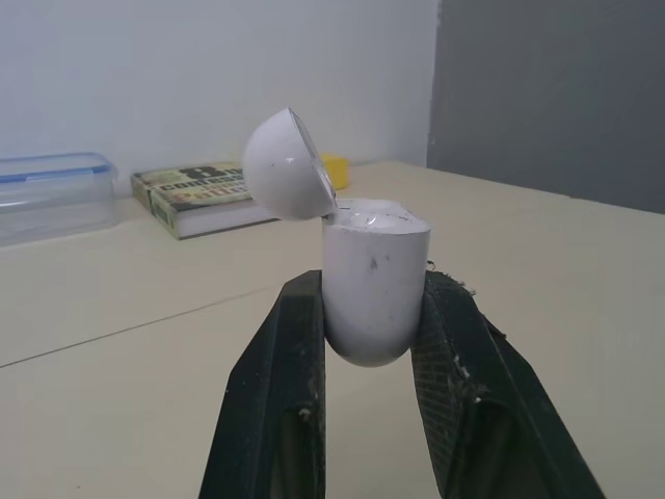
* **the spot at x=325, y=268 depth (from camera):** 7.9 centimeters
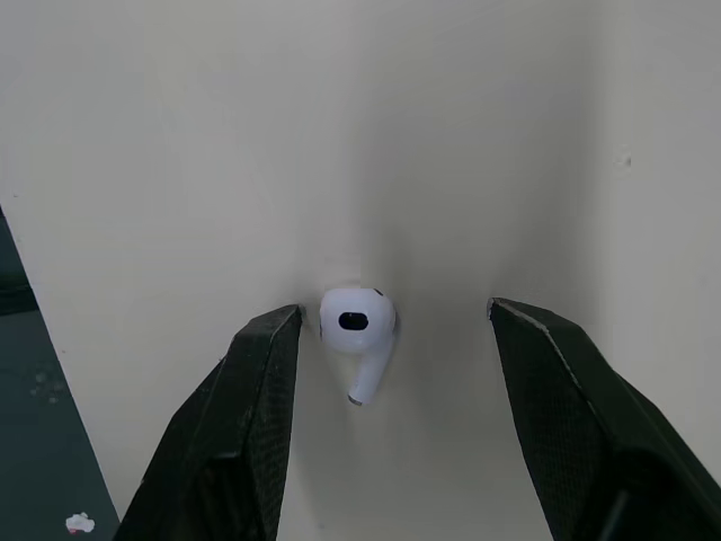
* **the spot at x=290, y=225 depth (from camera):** 10.1 centimeters
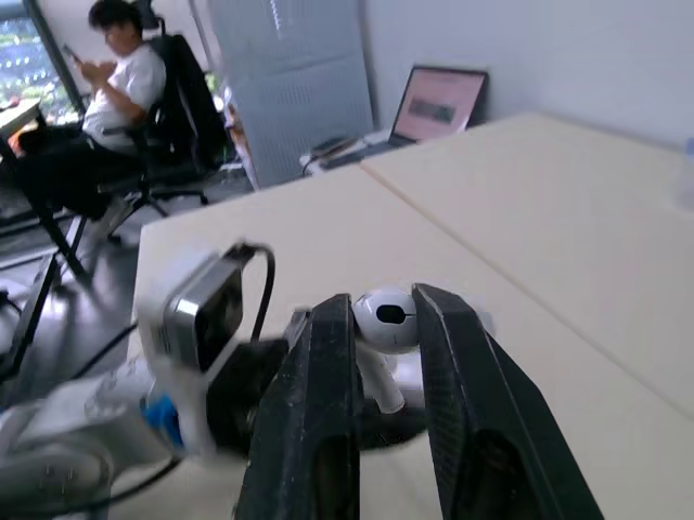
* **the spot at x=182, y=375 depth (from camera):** 18.9 centimeters
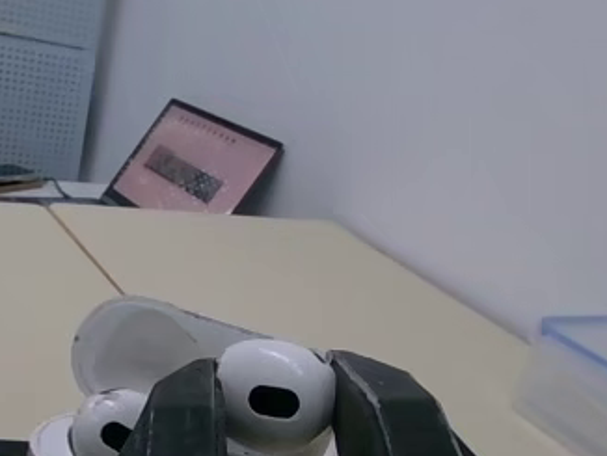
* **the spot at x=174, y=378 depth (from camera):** 8.8 centimeters
